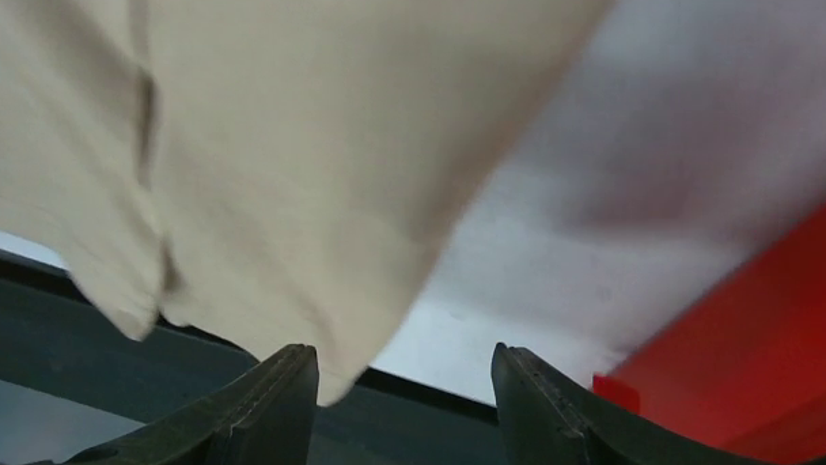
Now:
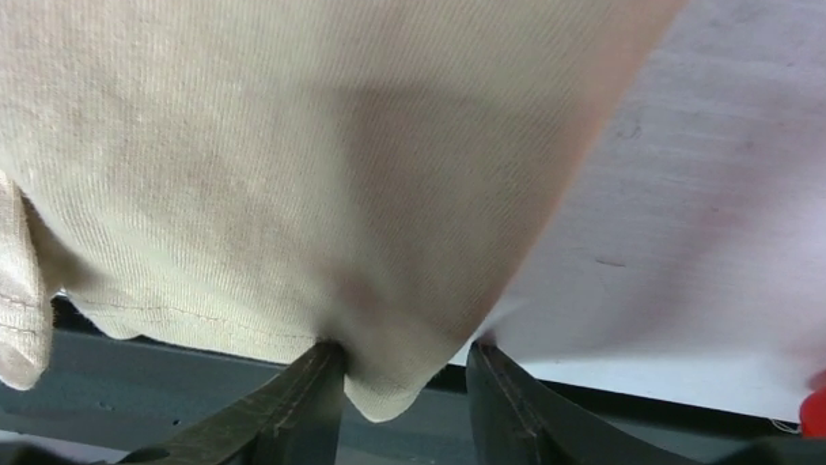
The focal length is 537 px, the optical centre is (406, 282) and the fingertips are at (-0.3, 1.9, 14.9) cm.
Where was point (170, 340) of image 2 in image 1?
[208, 330]
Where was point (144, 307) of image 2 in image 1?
[202, 306]
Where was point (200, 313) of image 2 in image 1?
[235, 312]
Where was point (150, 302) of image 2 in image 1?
[206, 303]
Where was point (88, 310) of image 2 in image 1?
[168, 306]
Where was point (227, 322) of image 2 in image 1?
[249, 320]
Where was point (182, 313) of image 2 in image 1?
[224, 311]
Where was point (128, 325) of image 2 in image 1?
[186, 318]
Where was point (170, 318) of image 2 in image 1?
[215, 315]
